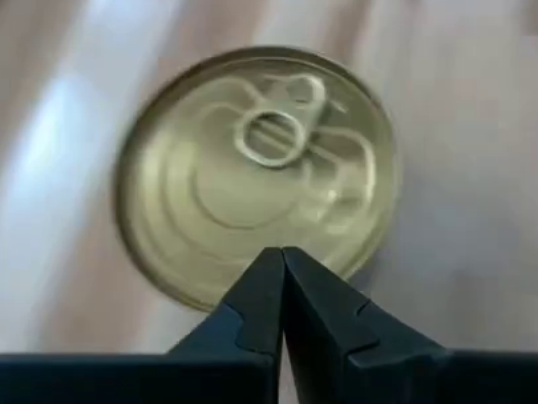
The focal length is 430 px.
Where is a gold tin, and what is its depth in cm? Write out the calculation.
Position in the image: (259, 162)
Endpoints: (116, 203), (393, 141)
Apparent size = sqrt((393 - 116)^2 + (203 - 141)^2) = 284 px
Real size: about 8.4 cm
Depth = focal length * real size / apparent size = 430 * 8.4 / 284 = 12.7 cm
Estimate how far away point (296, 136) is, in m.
0.123
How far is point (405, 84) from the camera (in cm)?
15.7
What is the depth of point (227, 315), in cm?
6.9
